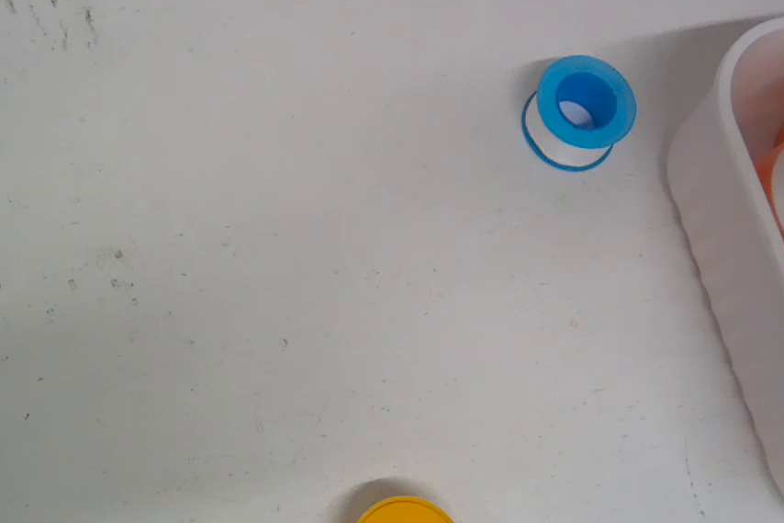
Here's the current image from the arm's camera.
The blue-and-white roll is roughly 50 millimetres across.
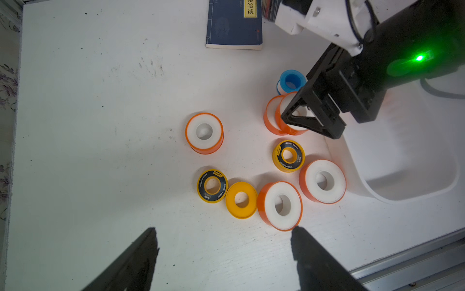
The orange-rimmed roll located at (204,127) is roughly 69 millimetres across.
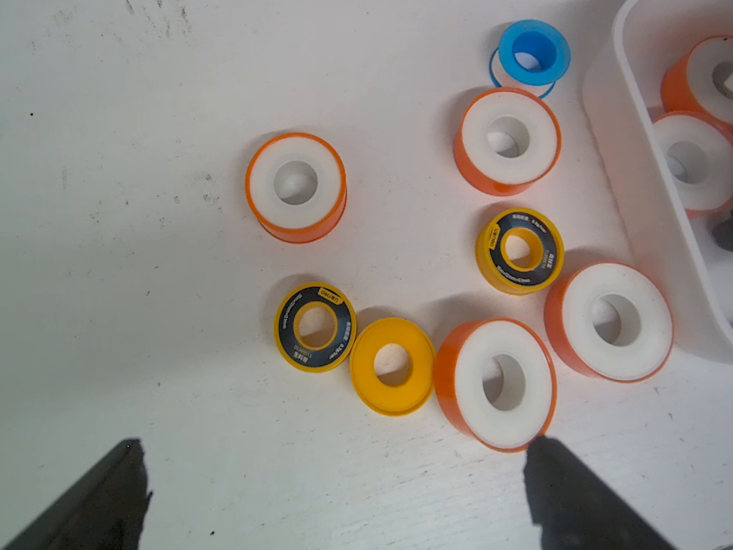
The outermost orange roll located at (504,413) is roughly 75 millimetres across.
